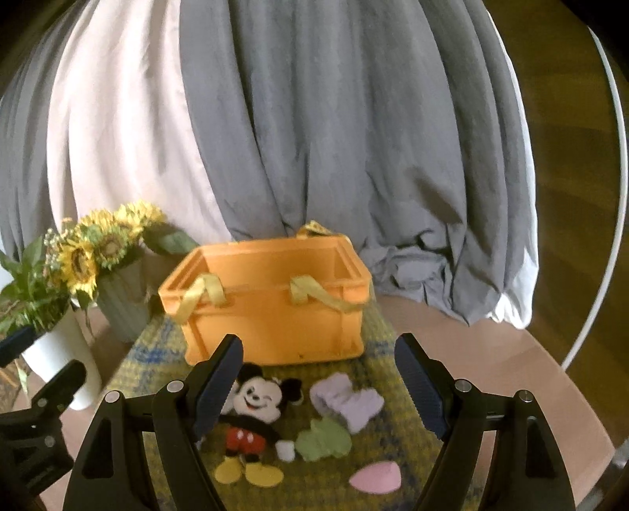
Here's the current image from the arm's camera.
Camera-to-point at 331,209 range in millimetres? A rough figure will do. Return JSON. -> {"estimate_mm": 457}
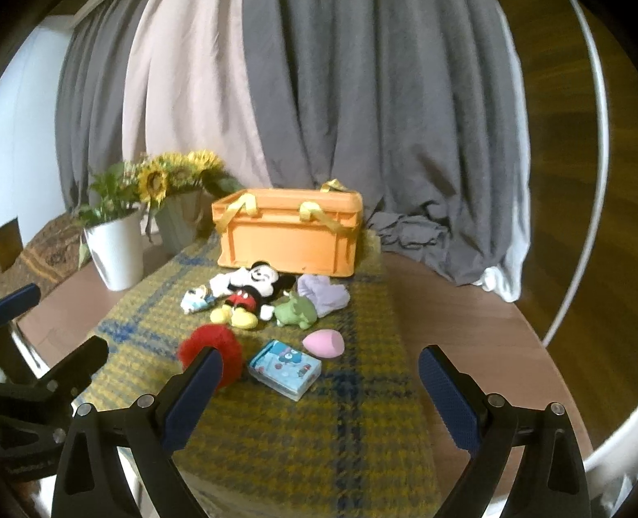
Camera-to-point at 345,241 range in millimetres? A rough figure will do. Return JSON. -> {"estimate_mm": 473}
